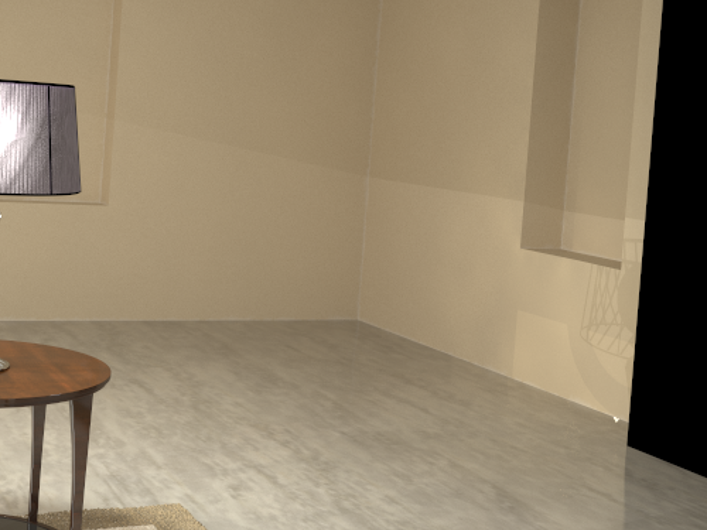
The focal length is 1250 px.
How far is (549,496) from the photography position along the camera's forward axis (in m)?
4.14

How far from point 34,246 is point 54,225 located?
0.49 feet

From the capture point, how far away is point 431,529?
370 centimetres

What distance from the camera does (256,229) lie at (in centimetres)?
692

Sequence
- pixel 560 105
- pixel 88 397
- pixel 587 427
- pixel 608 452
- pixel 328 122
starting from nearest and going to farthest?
pixel 88 397 < pixel 608 452 < pixel 587 427 < pixel 560 105 < pixel 328 122

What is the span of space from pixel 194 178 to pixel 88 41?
36.5 inches

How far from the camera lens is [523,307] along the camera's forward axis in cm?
591

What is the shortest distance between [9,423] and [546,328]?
2.50 metres

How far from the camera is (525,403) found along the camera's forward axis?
548 centimetres

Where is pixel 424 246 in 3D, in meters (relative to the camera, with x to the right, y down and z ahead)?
(0.37, -0.10, 6.67)

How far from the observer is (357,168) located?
7167mm

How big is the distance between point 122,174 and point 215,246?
0.67 metres

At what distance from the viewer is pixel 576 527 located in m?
3.85

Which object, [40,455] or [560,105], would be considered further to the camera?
[560,105]

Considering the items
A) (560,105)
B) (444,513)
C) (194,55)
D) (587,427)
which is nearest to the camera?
(444,513)

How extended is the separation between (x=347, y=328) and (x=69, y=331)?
158 centimetres

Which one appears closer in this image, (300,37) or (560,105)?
(560,105)

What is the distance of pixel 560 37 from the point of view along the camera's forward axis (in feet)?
19.3

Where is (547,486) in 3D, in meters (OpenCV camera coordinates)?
(0.63, 0.72, 4.25)

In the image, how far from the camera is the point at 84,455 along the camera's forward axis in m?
2.89

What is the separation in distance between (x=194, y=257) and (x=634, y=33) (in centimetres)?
260

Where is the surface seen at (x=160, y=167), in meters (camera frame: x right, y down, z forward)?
(-1.03, -0.52, 6.60)

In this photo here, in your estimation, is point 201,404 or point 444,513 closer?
point 444,513
